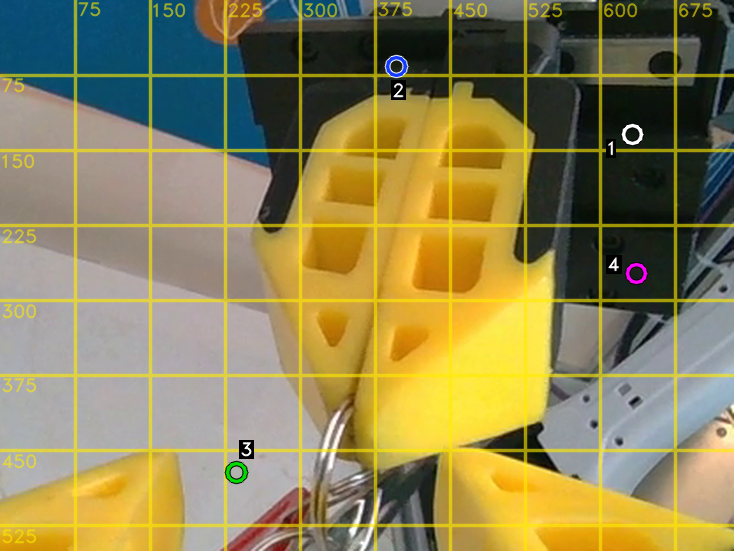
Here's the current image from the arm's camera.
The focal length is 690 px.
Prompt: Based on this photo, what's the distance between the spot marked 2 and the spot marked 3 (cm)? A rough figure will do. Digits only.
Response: 46

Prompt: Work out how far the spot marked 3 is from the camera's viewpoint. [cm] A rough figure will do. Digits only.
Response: 54

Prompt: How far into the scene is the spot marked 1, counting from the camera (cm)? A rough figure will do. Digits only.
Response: 15

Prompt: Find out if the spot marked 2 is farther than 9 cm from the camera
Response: yes

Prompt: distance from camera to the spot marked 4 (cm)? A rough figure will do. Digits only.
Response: 16

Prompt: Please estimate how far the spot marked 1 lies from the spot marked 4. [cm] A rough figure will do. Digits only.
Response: 3

